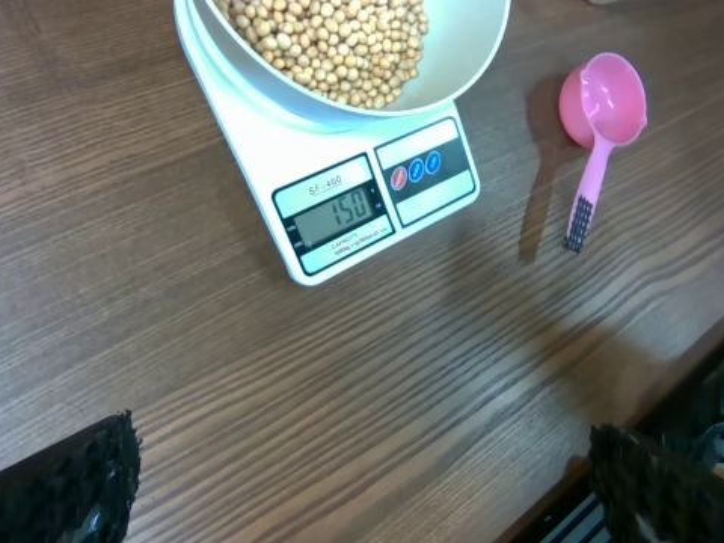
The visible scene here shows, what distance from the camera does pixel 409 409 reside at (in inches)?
13.34

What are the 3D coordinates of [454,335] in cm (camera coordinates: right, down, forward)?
(6.8, 4.7, 35.4)

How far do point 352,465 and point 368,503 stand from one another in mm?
30

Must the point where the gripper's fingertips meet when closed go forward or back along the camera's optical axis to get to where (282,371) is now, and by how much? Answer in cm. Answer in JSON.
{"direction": "forward", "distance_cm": 20.9}

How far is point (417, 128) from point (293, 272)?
124 millimetres

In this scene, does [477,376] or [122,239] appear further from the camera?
[477,376]

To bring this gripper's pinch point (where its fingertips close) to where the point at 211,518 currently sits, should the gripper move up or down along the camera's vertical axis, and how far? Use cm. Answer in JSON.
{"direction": "down", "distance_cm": 11.0}

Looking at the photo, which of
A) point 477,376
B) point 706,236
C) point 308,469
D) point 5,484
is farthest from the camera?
point 706,236

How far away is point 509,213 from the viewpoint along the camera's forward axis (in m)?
0.376

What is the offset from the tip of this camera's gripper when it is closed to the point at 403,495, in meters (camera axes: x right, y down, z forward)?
(0.027, 0.121, 0.240)

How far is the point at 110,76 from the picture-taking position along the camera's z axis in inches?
10.63

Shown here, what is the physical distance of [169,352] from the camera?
0.279m

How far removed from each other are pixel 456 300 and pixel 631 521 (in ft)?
0.895

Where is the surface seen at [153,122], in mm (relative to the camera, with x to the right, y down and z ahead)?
(-117, -83, 278)

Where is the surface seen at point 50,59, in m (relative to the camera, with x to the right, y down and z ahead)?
(-0.163, -0.111, 0.259)

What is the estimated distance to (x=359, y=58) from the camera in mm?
262

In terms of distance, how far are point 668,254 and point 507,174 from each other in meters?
0.200

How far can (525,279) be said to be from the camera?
1.250 ft

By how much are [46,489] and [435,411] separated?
0.300 metres

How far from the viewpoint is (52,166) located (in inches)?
10.17

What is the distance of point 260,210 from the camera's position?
0.985 ft

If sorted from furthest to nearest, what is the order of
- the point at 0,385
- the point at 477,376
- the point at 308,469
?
1. the point at 477,376
2. the point at 308,469
3. the point at 0,385

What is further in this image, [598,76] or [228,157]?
[598,76]

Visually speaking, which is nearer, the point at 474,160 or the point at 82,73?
the point at 82,73

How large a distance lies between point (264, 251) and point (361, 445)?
14.2 cm

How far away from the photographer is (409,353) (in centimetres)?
34.0

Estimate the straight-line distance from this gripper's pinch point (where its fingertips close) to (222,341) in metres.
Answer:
0.213
